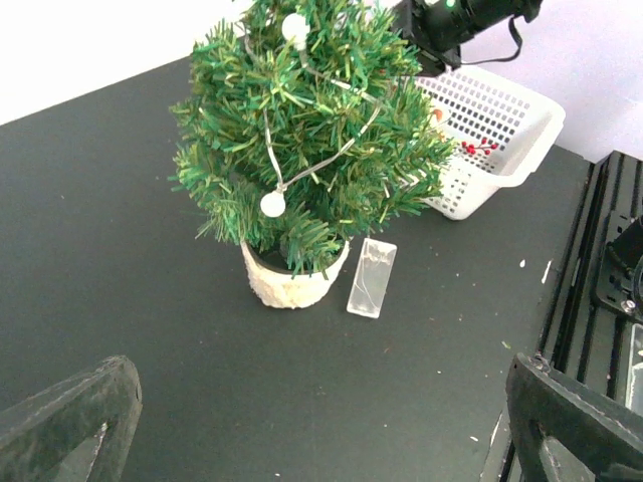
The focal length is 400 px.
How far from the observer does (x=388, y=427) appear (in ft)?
1.106

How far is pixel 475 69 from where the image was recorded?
60.9 centimetres

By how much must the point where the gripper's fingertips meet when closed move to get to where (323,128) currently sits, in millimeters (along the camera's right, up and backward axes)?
(0, 97, -121)

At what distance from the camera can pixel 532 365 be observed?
0.285ft

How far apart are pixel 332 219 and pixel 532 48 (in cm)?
66.0

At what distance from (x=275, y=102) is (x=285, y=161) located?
0.034 m

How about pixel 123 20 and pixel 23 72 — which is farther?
pixel 123 20

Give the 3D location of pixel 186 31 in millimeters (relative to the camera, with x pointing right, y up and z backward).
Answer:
(-251, 391, -721)

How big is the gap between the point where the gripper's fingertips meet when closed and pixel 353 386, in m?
0.280

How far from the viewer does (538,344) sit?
417 mm

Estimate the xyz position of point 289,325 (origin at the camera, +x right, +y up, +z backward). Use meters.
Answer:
(-0.032, -0.080, -0.389)

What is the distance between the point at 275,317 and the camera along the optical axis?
39.2 centimetres

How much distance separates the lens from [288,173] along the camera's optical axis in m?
0.240

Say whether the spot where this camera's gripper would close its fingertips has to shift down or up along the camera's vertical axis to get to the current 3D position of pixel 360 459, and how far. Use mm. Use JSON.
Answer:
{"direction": "down", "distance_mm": 141}

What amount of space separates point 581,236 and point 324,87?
19.44 inches

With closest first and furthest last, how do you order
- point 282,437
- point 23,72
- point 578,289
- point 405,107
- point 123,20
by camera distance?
point 405,107 < point 282,437 < point 578,289 < point 23,72 < point 123,20

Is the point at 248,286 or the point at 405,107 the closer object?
the point at 405,107

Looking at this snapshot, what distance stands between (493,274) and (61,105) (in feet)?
2.121

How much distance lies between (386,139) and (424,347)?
0.781ft

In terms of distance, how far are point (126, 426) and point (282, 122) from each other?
172 mm

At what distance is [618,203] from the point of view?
0.603 metres

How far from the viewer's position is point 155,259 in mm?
419

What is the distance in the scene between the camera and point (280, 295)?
373 mm

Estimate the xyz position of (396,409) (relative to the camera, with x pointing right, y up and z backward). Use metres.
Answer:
(0.065, -0.146, -0.348)

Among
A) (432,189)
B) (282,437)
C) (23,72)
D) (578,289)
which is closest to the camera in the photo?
(432,189)

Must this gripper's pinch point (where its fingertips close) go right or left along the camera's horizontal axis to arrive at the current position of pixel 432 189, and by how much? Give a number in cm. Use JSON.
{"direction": "right", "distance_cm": 8.3}

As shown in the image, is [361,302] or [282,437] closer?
[282,437]
